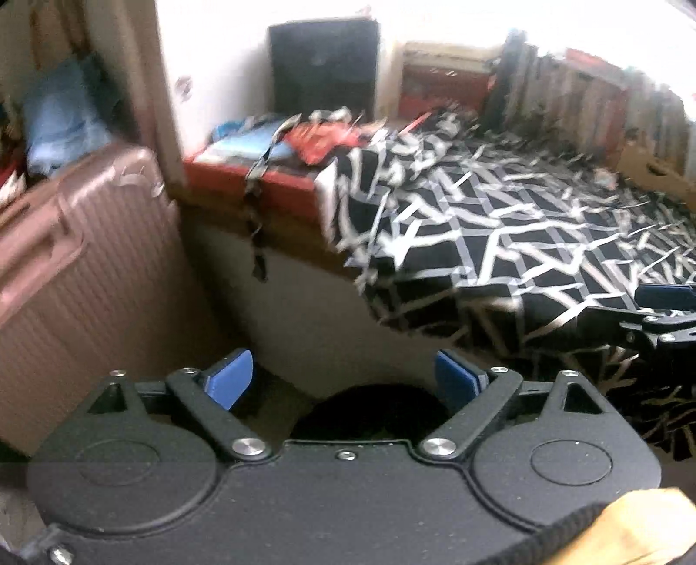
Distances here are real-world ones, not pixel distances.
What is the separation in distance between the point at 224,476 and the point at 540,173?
667 millimetres

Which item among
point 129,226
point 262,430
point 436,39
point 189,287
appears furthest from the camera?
point 262,430

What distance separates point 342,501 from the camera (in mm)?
45

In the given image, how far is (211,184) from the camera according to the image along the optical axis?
0.454 meters

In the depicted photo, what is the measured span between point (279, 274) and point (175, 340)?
0.234 m

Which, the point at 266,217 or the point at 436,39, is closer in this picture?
the point at 266,217

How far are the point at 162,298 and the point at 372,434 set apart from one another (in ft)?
1.487

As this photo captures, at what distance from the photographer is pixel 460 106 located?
66.3 centimetres

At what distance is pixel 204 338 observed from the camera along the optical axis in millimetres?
595

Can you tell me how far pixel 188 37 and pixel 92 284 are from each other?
38.7 cm

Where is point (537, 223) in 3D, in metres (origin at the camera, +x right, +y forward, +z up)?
(0.273, 0.403, 0.072)

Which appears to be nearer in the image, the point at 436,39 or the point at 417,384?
the point at 417,384

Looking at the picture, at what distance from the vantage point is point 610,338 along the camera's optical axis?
26.3cm

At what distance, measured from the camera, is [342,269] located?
40.8 centimetres

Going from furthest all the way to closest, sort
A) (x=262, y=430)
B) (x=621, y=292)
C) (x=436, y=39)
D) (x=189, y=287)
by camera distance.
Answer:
(x=262, y=430) → (x=436, y=39) → (x=189, y=287) → (x=621, y=292)

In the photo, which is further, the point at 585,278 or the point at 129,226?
the point at 129,226

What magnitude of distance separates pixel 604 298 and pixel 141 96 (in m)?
0.717

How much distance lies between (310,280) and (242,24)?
0.462 meters

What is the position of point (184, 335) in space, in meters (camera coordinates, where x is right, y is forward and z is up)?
(-0.296, 0.538, -0.112)

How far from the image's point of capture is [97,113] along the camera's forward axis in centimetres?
38.7

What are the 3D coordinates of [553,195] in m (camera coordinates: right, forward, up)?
(0.358, 0.470, 0.136)

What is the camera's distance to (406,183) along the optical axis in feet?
1.444

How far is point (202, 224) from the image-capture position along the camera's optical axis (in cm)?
50.9
